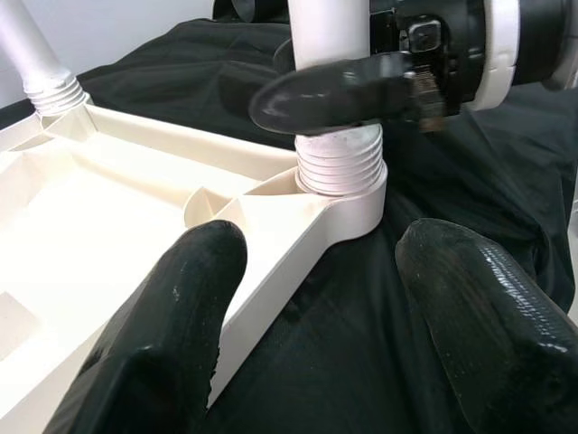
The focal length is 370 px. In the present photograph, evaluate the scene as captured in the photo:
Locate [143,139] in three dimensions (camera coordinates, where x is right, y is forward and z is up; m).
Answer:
(-0.131, 0.328, 0.069)

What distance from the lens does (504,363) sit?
0.195 feet

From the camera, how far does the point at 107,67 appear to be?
18.86 inches

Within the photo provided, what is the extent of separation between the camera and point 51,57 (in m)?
0.337

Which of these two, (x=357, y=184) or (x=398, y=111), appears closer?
(x=398, y=111)

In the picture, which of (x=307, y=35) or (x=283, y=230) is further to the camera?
(x=283, y=230)

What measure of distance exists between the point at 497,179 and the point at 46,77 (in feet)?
1.277

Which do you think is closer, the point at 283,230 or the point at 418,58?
the point at 418,58

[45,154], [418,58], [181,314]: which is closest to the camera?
[181,314]

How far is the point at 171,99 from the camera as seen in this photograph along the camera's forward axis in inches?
15.34

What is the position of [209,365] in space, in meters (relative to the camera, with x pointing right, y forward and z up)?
(-0.016, 0.071, -0.029)

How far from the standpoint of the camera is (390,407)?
158 millimetres

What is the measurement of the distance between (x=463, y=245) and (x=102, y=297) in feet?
0.683

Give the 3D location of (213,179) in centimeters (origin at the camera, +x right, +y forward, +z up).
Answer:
(-5.9, 28.4, 2.9)

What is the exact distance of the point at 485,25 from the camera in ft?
0.473

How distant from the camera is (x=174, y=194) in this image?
26.9 cm

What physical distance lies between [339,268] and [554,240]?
127 millimetres

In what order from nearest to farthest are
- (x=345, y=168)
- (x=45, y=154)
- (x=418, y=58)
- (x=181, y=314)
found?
(x=181, y=314)
(x=418, y=58)
(x=345, y=168)
(x=45, y=154)

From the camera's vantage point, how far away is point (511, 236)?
0.218 meters

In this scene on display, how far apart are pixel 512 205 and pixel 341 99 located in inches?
5.89

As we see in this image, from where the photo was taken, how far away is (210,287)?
0.073 m

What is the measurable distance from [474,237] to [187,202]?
199mm

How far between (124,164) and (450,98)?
25.5cm
